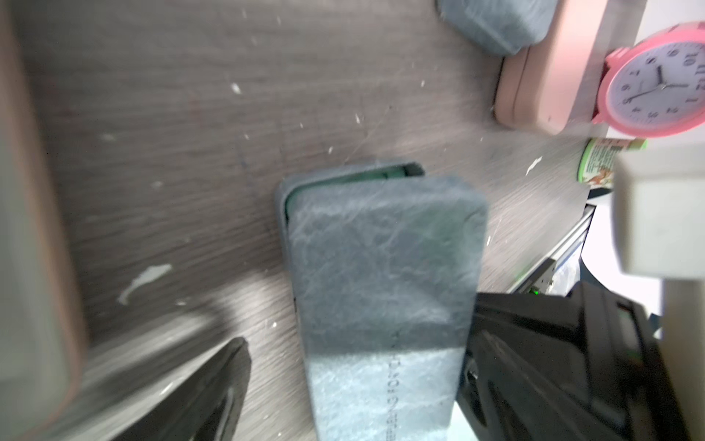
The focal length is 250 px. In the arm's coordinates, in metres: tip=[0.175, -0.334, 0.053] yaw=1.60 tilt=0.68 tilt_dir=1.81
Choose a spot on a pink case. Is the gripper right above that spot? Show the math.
Pink case: pixel (542, 74)
Going straight down, the gripper lands at: (358, 352)
Error right in the picture ~ 0.148 m
Error up in the picture ~ 0.104 m
Picture right, in the arm's axes = (cos(yaw), sin(yaw)) = (cos(1.60), sin(1.60)) = (-0.029, 1.000)
Picture up, in the arm's axes = (-sin(yaw), cos(yaw)) = (-1.000, -0.029)
Move = error right * picture right + error up * picture up = 0.148 * (-0.029, 1.000) + 0.104 * (-1.000, -0.029) = (-0.108, 0.145) m
Target = tip + move = (0.175, -0.334) + (-0.108, 0.145) = (0.067, -0.189) m
Length of the move = sqrt((-0.108)**2 + 0.145**2) = 0.181 m
Lined up (within 0.02 m)? 0.181 >= 0.02, so no
